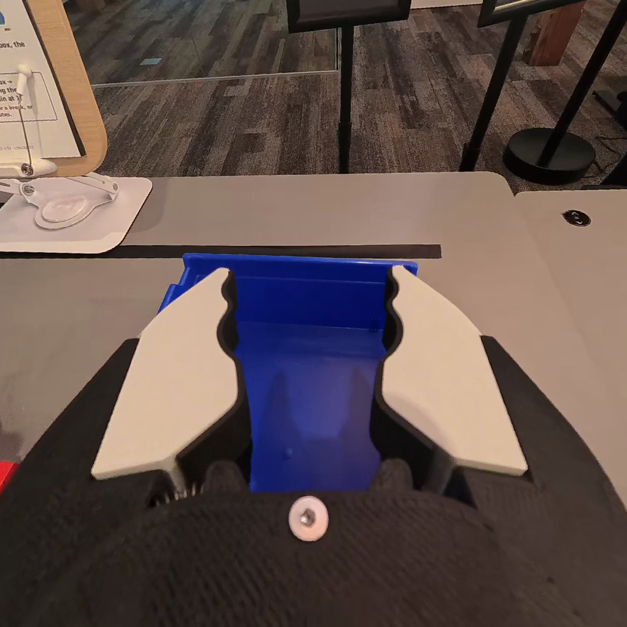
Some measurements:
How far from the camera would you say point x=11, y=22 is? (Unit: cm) Approx. 26.7 cm.
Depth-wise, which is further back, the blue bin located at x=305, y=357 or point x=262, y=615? The blue bin located at x=305, y=357.
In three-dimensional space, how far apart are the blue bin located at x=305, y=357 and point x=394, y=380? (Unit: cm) Approx. 27.6 cm.
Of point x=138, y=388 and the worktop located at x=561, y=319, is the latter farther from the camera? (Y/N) Y.
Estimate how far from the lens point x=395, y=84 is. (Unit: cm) Approx. 212.3 cm.
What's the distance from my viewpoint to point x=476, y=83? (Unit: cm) Approx. 206.2 cm.
